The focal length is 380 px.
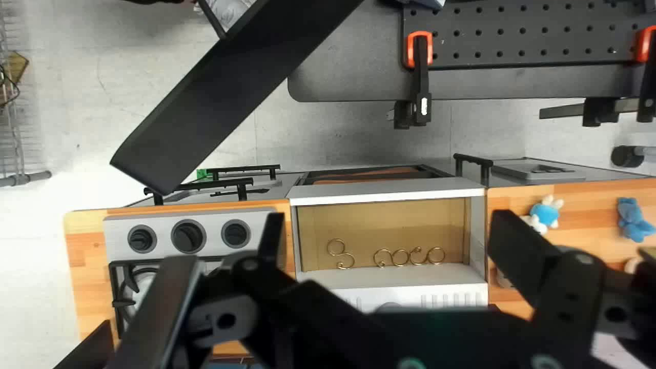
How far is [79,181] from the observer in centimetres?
126.1

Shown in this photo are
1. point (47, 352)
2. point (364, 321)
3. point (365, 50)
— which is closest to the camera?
point (364, 321)

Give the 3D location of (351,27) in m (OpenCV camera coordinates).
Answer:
(0.030, -0.202, 0.482)

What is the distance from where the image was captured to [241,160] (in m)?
1.252

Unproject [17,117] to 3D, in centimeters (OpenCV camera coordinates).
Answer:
(-101.4, -22.2, 123.0)

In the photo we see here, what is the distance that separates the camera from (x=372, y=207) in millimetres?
732

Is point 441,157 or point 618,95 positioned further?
point 441,157

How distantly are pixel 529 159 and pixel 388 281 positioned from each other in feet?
2.639

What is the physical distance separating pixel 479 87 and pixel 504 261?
15.88 inches

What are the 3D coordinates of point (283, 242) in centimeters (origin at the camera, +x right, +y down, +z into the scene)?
(-1.7, 2.1, 14.1)

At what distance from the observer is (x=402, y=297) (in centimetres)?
65.4

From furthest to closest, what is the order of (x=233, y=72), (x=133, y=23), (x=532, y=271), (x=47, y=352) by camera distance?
(x=47, y=352) → (x=133, y=23) → (x=233, y=72) → (x=532, y=271)

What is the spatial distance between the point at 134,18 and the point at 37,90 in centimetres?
39.9

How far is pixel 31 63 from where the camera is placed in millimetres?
1201

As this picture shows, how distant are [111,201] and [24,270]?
1.362 ft

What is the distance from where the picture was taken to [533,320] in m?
0.080

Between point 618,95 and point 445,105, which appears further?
point 445,105

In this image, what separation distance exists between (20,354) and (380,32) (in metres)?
1.671

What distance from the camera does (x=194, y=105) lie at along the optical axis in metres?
0.191

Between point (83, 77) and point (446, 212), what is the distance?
1.185m

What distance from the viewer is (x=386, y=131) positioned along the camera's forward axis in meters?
1.246

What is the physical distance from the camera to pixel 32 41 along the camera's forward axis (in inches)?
46.84

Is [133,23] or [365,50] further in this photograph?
[133,23]
